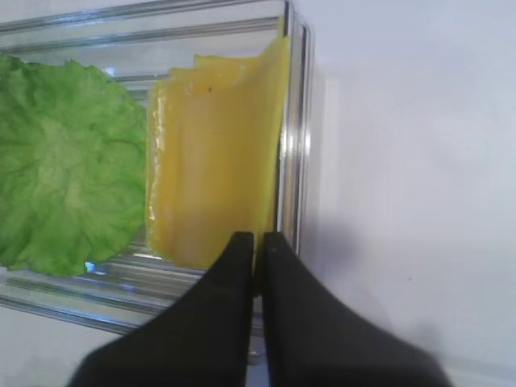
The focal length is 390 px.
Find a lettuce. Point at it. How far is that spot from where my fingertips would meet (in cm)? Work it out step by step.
Where the fingertips would meet: at (258, 262), depth ~ 12.2 cm
Lettuce: at (72, 125), depth ~ 22.2 cm
Ahead = object depth - fingertip depth = 22.2 - 12.2 = 10.0 cm
Right of the fingertips ~ -10.4 cm
Down from the fingertips ~ -5.6 cm
Straight-line distance = sqrt(ahead**2 + right**2 + down**2) = sqrt(10.0**2 + (-10.4)**2 + (-5.6)**2) = 15.5 cm
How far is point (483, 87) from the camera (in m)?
0.176
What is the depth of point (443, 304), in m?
0.180
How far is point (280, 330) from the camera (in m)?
0.066
